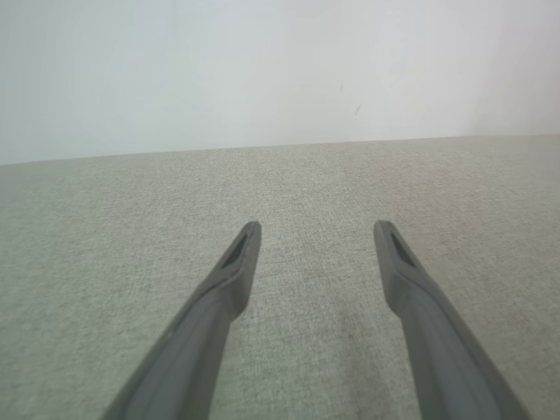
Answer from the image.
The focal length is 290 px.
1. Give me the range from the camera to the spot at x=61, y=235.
The camera is 18.0 centimeters from the spot at x=61, y=235.
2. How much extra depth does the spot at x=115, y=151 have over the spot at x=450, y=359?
The spot at x=115, y=151 is farther by 39.8 centimeters.
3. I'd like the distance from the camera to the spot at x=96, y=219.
Roughly 19.2 centimeters from the viewpoint.
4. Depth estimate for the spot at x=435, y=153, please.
That's 28.9 centimeters.
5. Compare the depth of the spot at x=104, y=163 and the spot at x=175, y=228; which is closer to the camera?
The spot at x=175, y=228 sits closer.
